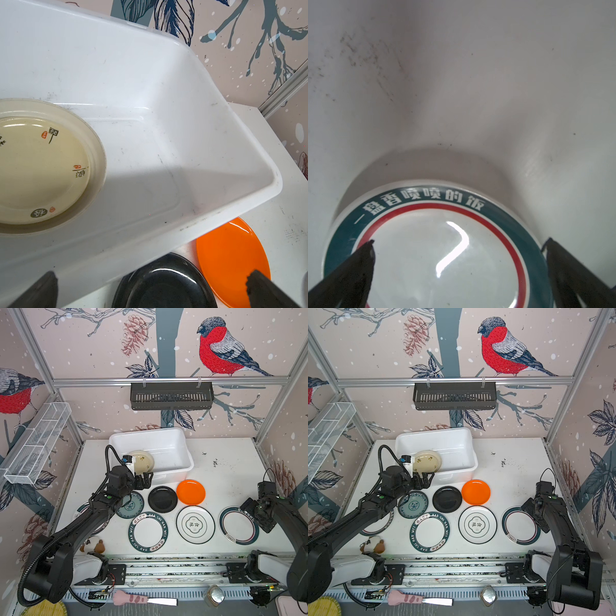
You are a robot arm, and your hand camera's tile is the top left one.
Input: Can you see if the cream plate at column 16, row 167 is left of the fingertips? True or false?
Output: True
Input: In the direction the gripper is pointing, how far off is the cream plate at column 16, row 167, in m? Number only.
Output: 0.171
